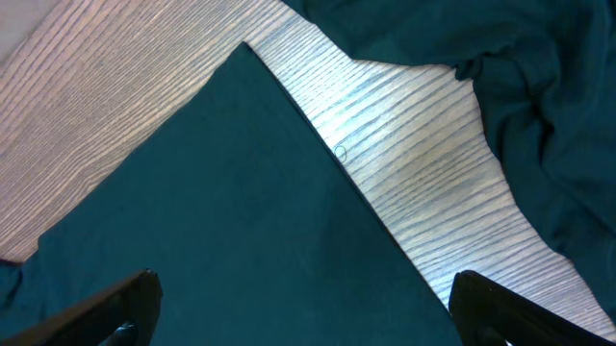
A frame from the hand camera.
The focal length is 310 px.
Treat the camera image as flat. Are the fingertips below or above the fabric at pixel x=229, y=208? below
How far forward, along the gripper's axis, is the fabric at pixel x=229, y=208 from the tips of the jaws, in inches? about 7.6 inches
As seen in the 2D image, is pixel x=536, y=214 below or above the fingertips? above
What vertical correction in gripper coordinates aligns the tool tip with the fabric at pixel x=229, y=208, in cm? 8.9 centimetres down
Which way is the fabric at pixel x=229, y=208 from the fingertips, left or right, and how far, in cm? 7.6 centimetres to the left
